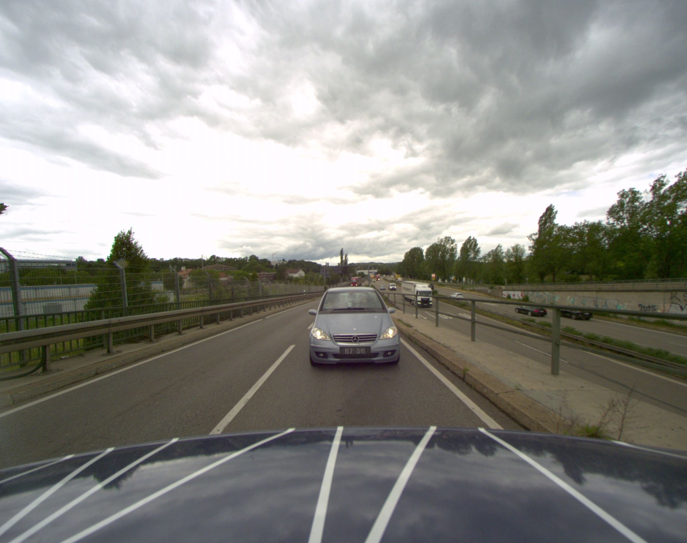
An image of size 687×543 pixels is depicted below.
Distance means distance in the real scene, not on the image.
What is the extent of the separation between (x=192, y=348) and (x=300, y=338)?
10.7 feet

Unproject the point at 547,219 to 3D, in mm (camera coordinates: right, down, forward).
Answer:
(49158, -12356, 68067)

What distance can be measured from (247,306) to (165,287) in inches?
215

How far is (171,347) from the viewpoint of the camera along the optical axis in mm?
7463

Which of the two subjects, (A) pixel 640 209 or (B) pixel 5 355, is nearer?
(B) pixel 5 355

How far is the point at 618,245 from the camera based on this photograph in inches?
2162

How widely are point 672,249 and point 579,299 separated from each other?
20156 millimetres

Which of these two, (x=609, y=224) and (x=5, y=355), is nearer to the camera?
(x=5, y=355)

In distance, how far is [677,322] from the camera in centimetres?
2867

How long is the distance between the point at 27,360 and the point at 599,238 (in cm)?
6471

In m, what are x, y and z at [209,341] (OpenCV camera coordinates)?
(-4.49, 2.34, 8.91)

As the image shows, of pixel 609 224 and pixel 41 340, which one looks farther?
pixel 609 224

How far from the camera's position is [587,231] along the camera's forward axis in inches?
1959

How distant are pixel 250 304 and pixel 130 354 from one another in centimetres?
821

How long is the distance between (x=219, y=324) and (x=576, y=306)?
50.3 metres

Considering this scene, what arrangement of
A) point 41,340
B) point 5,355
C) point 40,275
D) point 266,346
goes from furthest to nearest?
point 266,346 > point 40,275 > point 41,340 > point 5,355

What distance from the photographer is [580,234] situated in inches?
1923

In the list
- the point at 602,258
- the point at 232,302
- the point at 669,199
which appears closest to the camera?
the point at 232,302

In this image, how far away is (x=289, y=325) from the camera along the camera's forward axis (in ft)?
40.9

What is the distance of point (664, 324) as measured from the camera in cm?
2962

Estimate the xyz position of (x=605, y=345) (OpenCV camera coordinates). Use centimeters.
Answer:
(1973, 563, 2067)

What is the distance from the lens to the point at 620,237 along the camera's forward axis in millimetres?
46146

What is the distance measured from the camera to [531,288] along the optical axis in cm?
6165
